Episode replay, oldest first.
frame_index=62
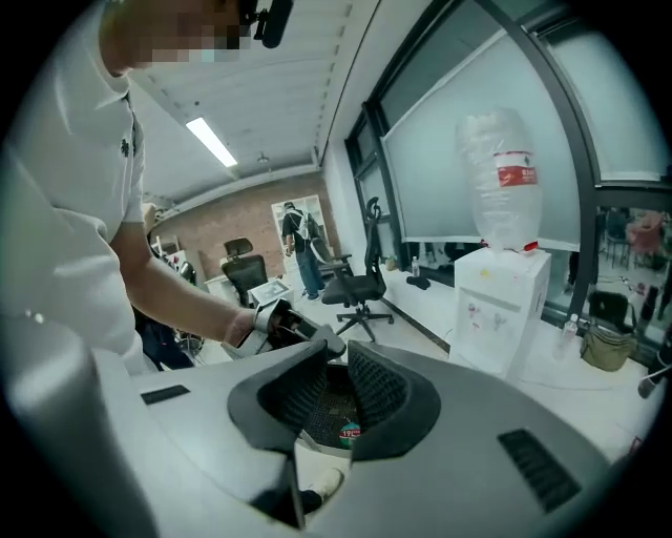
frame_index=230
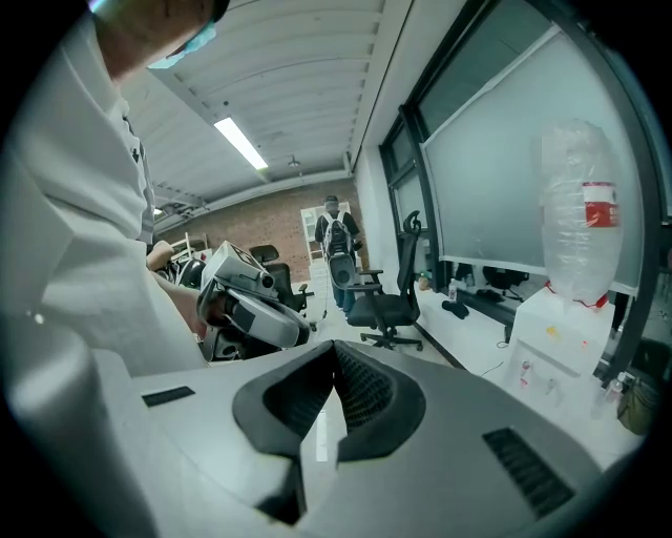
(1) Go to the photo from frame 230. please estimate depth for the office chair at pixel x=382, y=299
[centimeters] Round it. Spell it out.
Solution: one hundred thirty-six centimetres
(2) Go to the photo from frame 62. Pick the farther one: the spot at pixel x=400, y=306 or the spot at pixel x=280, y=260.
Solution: the spot at pixel x=280, y=260
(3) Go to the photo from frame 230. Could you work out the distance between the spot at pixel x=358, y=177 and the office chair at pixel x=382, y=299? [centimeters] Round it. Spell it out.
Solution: two hundred fifty-four centimetres
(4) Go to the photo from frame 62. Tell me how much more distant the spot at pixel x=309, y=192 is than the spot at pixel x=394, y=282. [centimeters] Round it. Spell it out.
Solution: one hundred sixty-five centimetres
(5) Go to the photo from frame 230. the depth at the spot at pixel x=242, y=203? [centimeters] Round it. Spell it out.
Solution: three hundred sixteen centimetres
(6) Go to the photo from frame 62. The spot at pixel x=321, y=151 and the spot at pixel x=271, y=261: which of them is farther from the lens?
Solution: the spot at pixel x=271, y=261
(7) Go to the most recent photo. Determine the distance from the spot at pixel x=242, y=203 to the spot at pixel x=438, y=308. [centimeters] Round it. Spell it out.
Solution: four hundred two centimetres
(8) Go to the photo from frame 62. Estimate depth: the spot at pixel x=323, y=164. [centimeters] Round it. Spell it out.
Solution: two hundred ninety-five centimetres
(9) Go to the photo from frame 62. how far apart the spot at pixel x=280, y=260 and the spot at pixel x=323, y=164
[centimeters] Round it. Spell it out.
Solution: two hundred twenty-eight centimetres
